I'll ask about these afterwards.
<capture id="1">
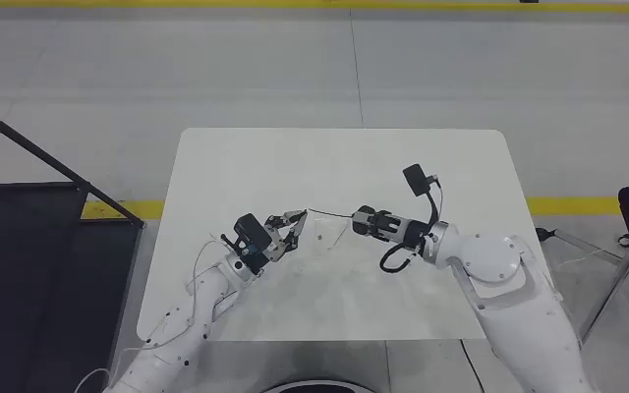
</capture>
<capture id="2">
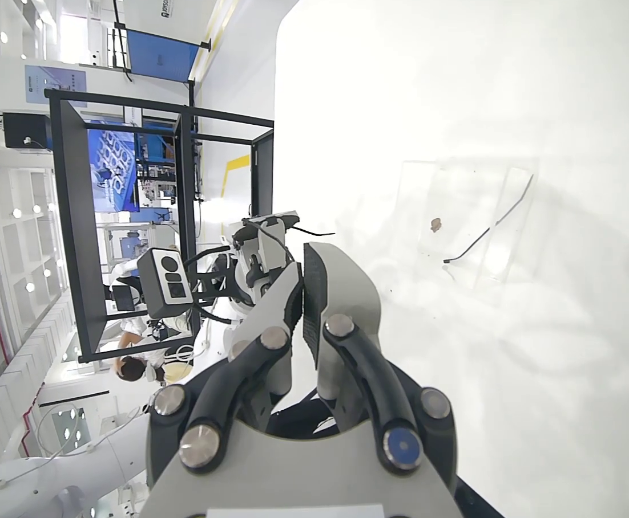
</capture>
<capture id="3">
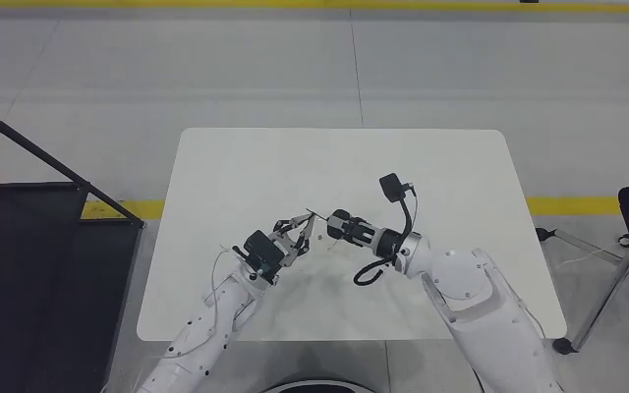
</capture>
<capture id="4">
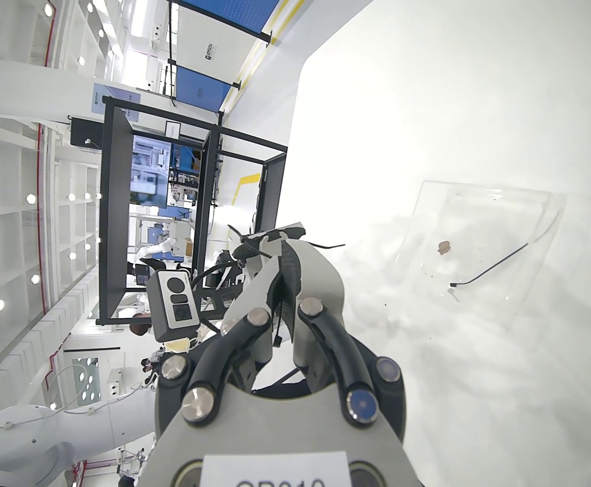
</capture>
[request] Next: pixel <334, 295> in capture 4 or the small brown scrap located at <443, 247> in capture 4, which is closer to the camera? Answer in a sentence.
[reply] Of the two, pixel <334, 295> in capture 4 and the small brown scrap located at <443, 247> in capture 4, the one nearest the camera is pixel <334, 295> in capture 4.
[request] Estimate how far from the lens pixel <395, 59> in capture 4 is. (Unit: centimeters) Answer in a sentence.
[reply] From where the picture was taken, pixel <395, 59> in capture 4 is about 29.5 cm away.
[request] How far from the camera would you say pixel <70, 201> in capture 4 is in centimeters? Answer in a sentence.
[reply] The distance between the lens and pixel <70, 201> in capture 4 is 374.0 cm.
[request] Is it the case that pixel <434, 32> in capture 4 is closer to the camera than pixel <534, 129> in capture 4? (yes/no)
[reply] no
